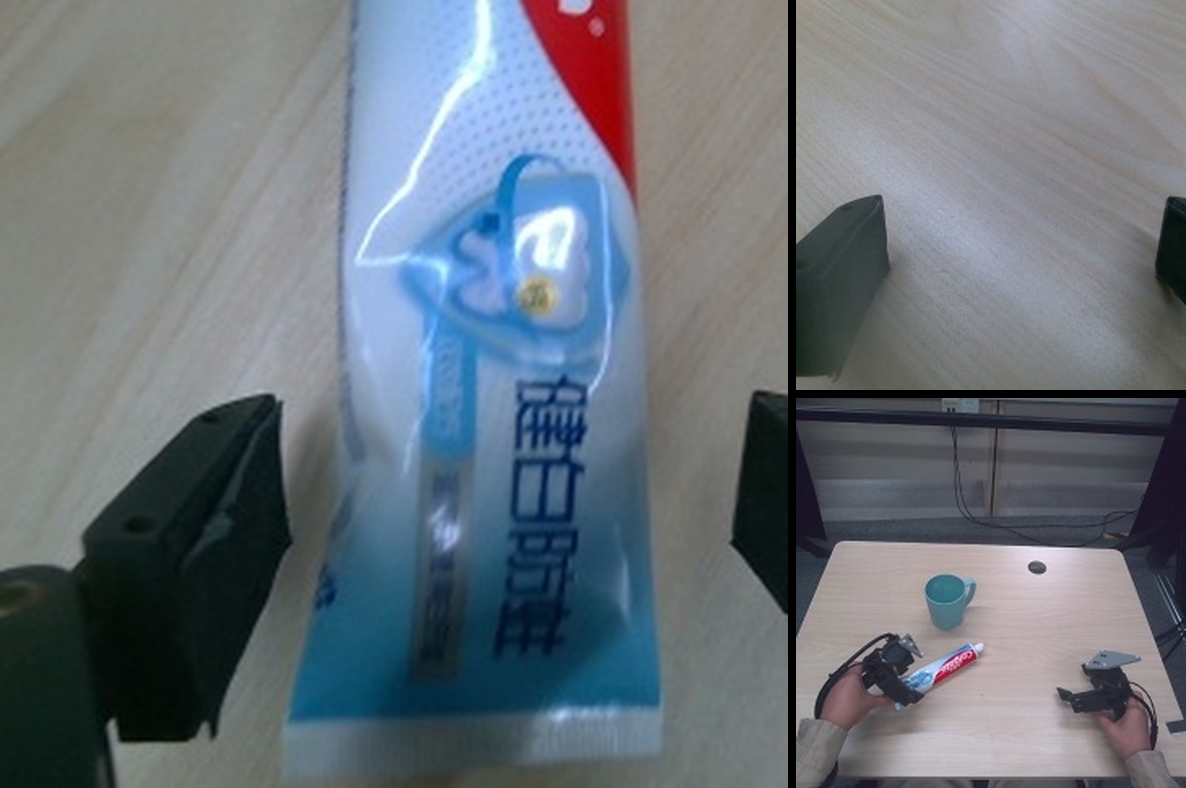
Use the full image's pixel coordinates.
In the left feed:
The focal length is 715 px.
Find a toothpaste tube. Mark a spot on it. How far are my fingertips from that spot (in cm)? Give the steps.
Where the fingertips would meet: pixel (504, 441), depth ≈ 11.4 cm
Toothpaste tube: pixel (494, 395), depth ≈ 9.8 cm
Forward = object depth − fingertip depth = 9.8 − 11.4 = -1.6 cm
Right of the fingertips ≈ -0.3 cm
Down from the fingertips ≈ -0.7 cm
Total distance = √(forward² + right² + down²) = √((-1.6)² + (-0.3)² + (-0.7)²) = 1.8 cm
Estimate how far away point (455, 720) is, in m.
0.102
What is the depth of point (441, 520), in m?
0.099
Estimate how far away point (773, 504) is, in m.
0.089
